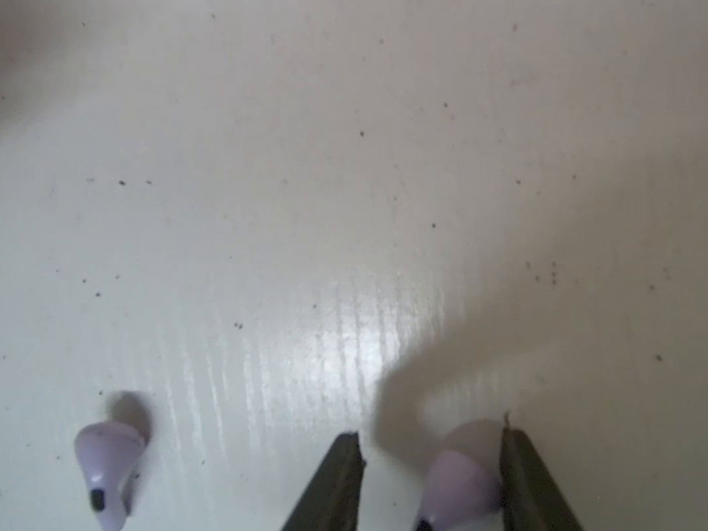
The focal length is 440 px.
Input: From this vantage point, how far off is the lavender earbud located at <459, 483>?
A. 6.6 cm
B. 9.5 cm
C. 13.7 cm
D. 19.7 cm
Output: B.
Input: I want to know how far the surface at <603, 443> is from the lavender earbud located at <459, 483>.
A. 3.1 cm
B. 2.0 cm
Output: A.
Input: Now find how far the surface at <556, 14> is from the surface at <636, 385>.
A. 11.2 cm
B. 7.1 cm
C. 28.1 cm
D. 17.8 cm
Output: B.
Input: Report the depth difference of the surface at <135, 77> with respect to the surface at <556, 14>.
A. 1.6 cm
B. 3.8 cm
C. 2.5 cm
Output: B.
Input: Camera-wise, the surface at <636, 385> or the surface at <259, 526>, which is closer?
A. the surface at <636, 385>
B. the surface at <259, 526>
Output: A.
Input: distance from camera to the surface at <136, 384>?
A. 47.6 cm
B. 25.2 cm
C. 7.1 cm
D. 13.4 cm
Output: D.
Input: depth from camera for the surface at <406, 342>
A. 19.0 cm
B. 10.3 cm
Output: B.
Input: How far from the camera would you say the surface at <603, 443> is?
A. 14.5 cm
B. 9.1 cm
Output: B.
